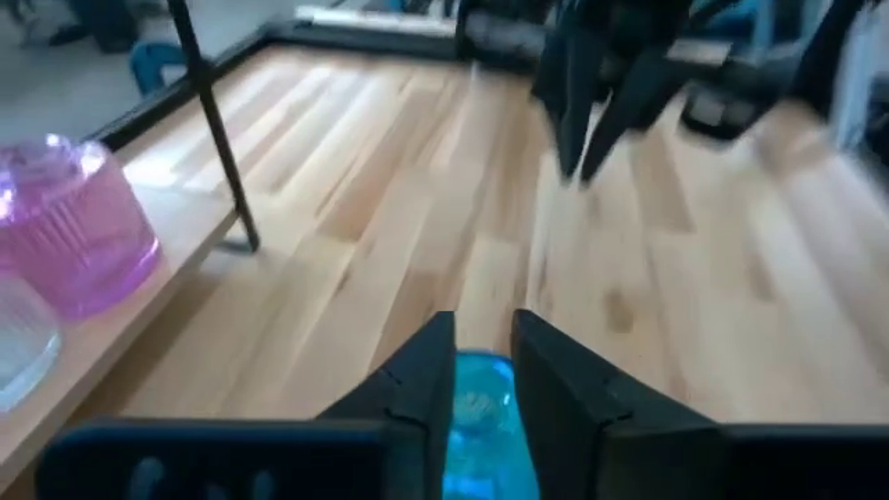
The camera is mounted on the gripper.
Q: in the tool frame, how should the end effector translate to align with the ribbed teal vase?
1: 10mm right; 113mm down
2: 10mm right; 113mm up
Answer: 1
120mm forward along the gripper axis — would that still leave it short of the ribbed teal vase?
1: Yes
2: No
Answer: 2
